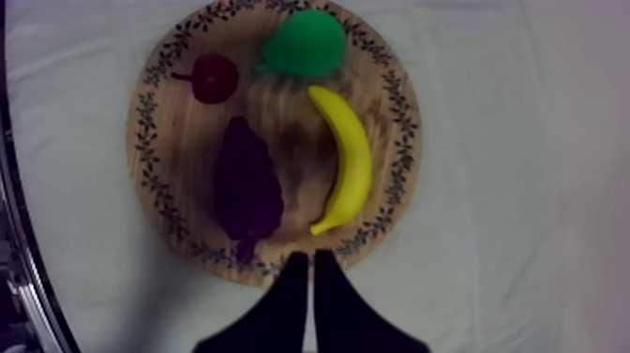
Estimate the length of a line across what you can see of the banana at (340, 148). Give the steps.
True span ≈ 12.3 cm
Endpoints: (339, 96), (342, 225)
Span in pixels = √((342 - 339)² + (225 - 96)²) = 129 px
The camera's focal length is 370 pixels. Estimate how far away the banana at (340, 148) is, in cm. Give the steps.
Distance from the camera = focal length · true span / span in pixels = 370 · 12.3 / 129 = 35.3 cm
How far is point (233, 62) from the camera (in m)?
0.33
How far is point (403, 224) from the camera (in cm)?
39.2
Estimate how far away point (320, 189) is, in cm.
36.5
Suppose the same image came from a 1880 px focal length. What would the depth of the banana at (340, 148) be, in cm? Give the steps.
Distance from the camera = focal length · true span / span in pixels = 1880 · 12.3 / 129 = 179.3 cm
